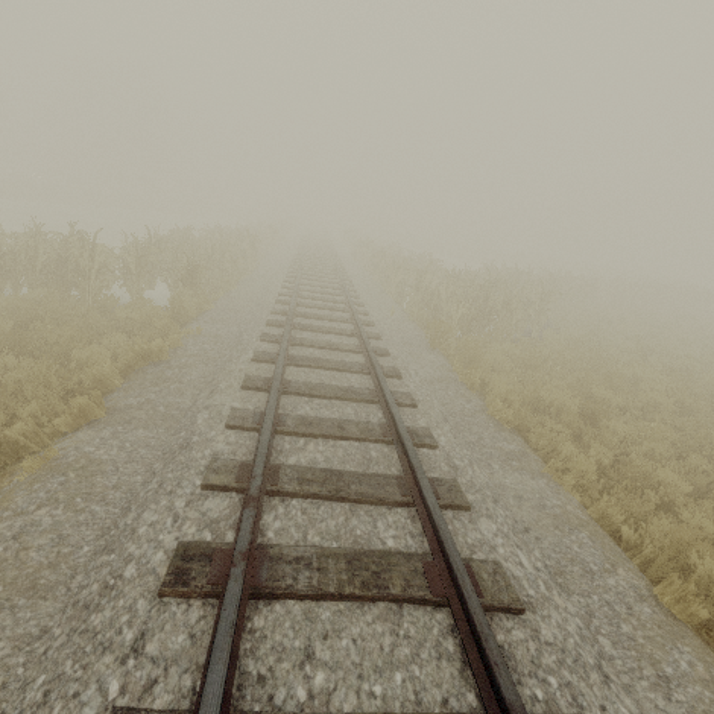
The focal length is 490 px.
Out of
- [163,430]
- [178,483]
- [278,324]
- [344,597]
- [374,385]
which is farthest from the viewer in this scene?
[278,324]

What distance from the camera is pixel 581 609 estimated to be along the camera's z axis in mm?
3922

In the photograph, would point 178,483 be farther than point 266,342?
No

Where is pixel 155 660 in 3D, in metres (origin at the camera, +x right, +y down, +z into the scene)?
(-1.11, 1.67, 2.84)

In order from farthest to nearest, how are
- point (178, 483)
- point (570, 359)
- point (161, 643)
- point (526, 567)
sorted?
1. point (570, 359)
2. point (178, 483)
3. point (526, 567)
4. point (161, 643)

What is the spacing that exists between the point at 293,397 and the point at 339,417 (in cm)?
79

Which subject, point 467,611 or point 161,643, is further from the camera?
point 467,611

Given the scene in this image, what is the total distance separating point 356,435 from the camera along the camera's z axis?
5791 mm

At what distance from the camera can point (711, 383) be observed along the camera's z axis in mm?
12201

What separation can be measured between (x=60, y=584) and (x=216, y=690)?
162cm

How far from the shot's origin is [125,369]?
767cm

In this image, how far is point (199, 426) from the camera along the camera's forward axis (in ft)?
18.4

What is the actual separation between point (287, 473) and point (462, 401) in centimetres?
411

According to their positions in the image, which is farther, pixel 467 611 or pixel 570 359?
pixel 570 359

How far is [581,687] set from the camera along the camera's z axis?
3.08 m

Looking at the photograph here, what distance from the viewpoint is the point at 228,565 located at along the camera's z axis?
11.5 ft

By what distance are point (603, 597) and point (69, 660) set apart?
3.84 m

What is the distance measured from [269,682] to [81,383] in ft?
19.1

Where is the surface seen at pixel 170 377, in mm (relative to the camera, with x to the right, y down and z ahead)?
(-2708, 278, 7171)

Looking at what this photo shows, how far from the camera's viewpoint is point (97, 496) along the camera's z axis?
4.36 meters

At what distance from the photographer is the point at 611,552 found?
4.81m

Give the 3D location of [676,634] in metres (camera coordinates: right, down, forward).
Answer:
(2.48, 2.14, 3.88)
